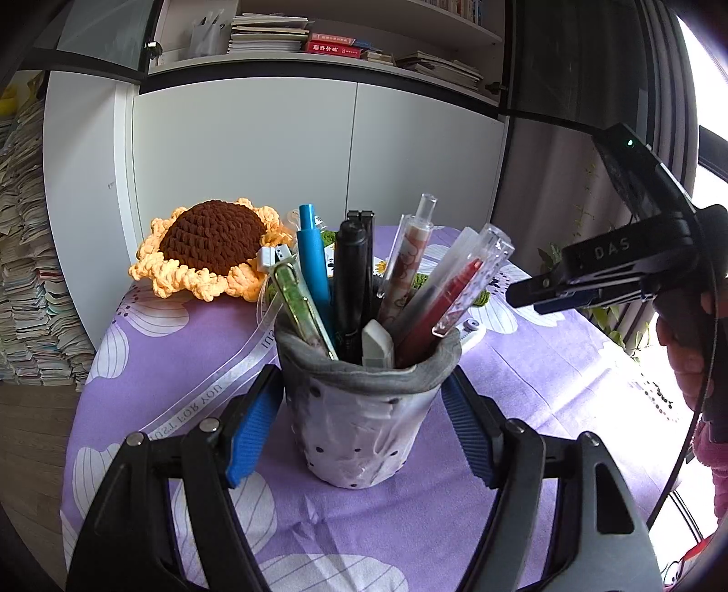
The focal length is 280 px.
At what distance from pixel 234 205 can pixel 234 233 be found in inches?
2.09

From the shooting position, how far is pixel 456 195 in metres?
0.789

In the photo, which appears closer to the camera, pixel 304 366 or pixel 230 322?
pixel 304 366

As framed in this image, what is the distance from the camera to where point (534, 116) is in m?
0.589

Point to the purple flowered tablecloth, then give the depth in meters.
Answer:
(523, 387), 0.203 meters

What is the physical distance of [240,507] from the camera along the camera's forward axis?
4.22 inches

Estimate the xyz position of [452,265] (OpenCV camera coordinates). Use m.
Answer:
(0.030, -0.011, 0.092)

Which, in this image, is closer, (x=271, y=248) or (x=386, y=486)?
(x=386, y=486)

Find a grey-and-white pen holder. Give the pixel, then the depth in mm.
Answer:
[360,424], 90 mm

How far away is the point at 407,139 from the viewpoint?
63.2 cm

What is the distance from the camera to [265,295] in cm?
23.3

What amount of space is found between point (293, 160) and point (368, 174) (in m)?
0.192

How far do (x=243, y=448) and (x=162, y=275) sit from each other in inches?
8.71

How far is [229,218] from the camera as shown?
0.266 m

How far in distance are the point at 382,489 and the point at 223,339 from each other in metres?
0.177

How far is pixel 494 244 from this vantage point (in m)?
0.083

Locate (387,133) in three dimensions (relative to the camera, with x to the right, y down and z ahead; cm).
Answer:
(5.5, -40.5, 60.6)

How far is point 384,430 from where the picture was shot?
0.093 m

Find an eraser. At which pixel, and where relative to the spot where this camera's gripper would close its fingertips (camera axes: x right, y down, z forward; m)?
(377, 344), offset (0.004, -0.018, -0.034)

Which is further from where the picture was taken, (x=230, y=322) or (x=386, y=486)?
(x=230, y=322)
